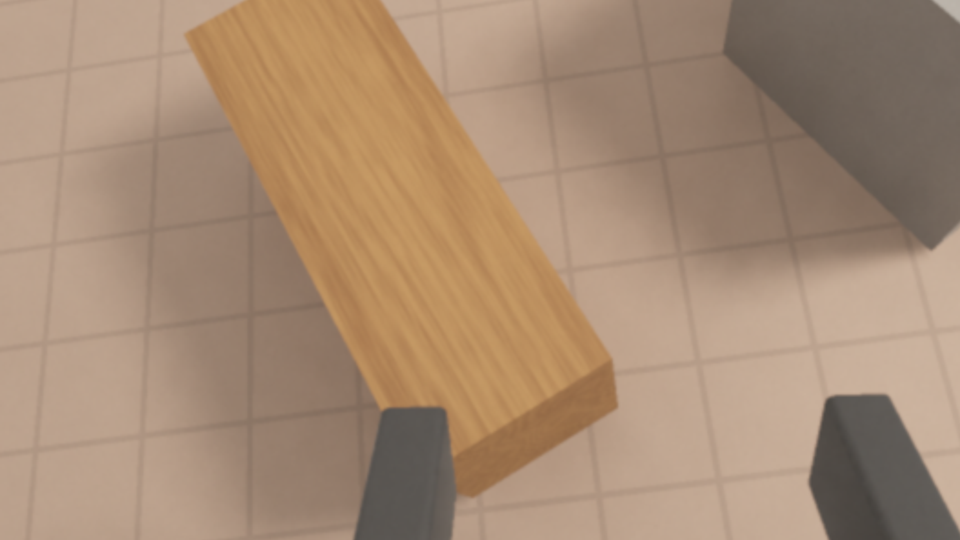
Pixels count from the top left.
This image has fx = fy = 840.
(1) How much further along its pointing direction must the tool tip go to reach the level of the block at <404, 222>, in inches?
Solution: 2.1 inches
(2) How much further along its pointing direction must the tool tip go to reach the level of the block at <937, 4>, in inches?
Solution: 2.4 inches
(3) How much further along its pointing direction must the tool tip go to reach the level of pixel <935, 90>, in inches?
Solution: 2.6 inches
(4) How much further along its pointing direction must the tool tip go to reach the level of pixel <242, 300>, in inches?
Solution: 3.5 inches
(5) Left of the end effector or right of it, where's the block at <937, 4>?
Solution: Right
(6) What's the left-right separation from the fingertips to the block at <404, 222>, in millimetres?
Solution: Left 36 millimetres
